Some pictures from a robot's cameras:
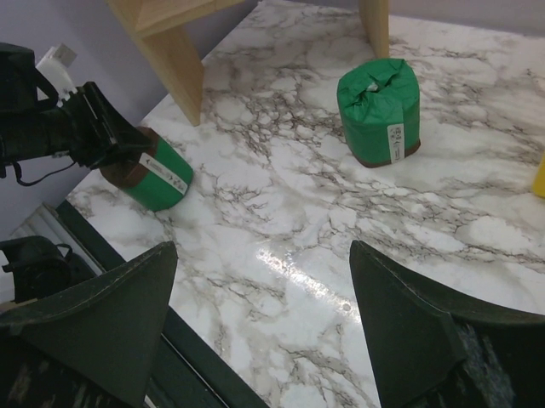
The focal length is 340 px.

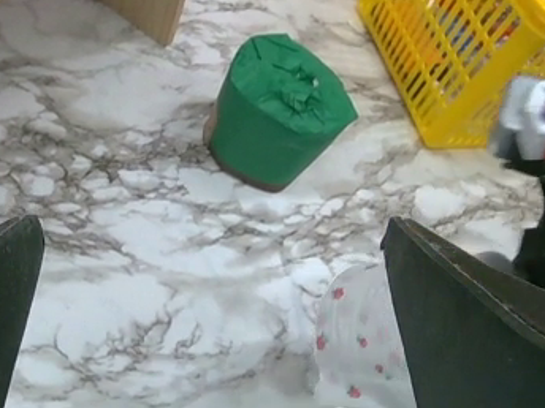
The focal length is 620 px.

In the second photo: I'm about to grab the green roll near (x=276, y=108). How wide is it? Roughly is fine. The green roll near (x=276, y=108): about 14 cm.
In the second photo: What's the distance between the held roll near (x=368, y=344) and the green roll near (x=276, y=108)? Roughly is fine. Roughly 23 cm.
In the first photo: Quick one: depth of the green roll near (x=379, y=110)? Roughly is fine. 42 cm or so.
